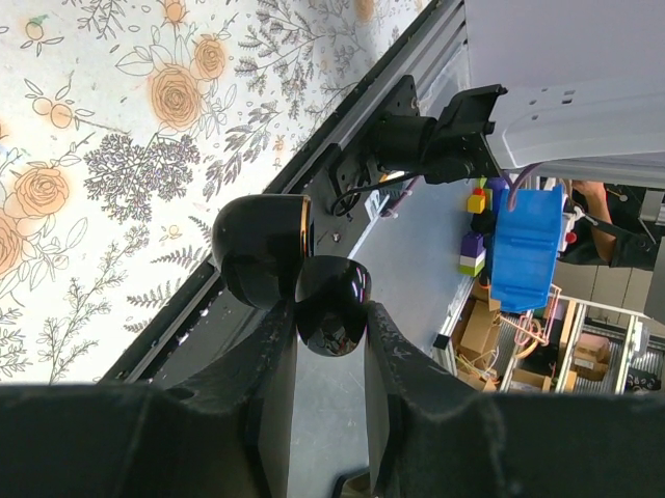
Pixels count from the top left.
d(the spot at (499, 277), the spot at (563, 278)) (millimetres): 3395
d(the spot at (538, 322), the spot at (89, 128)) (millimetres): 4002
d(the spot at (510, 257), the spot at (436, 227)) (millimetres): 227
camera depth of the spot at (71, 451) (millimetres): 31
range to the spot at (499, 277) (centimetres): 92.4
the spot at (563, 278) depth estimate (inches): 152.4
